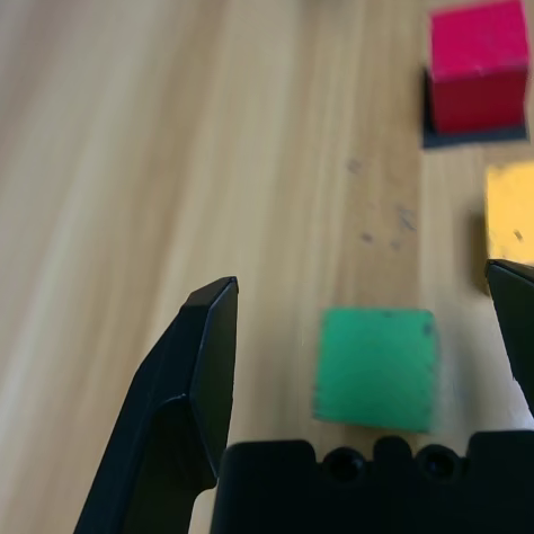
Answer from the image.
gripper opening for the green block at x=379, y=367:
1.6 inches.
